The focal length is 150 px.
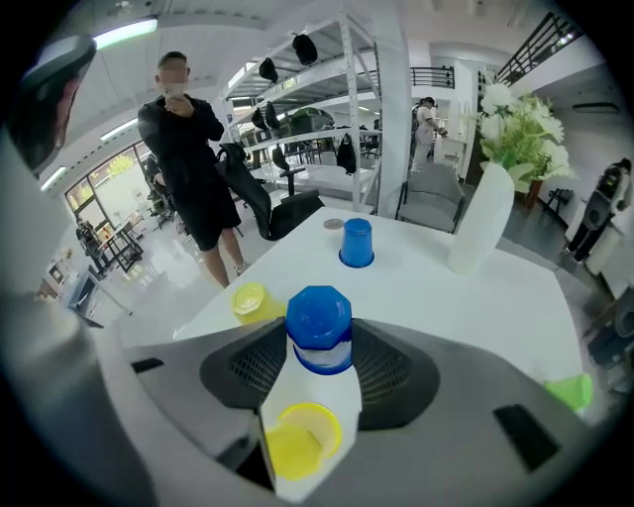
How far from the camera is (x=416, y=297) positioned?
0.701 ft

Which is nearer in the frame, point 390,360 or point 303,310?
point 390,360

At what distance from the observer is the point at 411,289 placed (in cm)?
22.6

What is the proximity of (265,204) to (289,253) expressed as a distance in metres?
0.925

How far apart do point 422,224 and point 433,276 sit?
91.0 cm

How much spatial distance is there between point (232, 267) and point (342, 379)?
1594 millimetres

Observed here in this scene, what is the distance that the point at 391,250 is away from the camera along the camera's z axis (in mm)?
304

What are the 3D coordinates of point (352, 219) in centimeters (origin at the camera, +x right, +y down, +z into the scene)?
(5.8, -5.1, 26.6)

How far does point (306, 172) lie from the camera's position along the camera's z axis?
154.5cm

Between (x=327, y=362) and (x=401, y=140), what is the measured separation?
1.498m

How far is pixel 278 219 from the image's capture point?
1186 millimetres

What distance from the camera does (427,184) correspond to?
42.65 inches

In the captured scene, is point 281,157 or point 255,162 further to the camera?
point 255,162

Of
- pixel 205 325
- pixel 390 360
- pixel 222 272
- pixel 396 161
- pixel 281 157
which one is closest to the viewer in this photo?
pixel 390 360

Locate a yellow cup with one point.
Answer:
(303, 434)

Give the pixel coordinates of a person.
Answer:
(188, 149)

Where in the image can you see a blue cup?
(320, 330)

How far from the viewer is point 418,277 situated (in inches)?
9.53

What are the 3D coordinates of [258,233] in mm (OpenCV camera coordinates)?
(-830, -192, 1900)

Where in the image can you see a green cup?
[569, 389]

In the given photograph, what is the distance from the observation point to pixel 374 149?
3.806 metres
